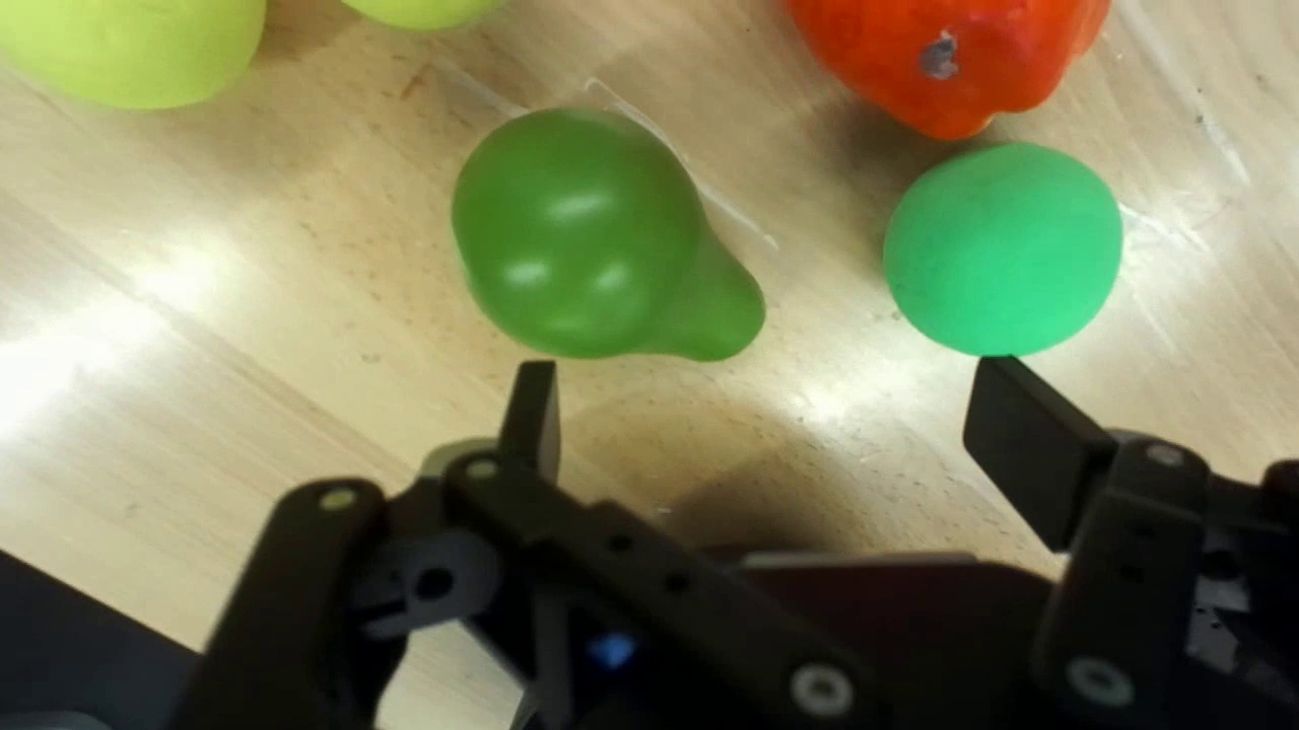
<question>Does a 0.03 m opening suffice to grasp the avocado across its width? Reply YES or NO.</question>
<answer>NO</answer>
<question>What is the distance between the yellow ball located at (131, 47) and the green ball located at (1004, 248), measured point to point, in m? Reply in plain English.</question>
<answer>roughly 0.212 m</answer>
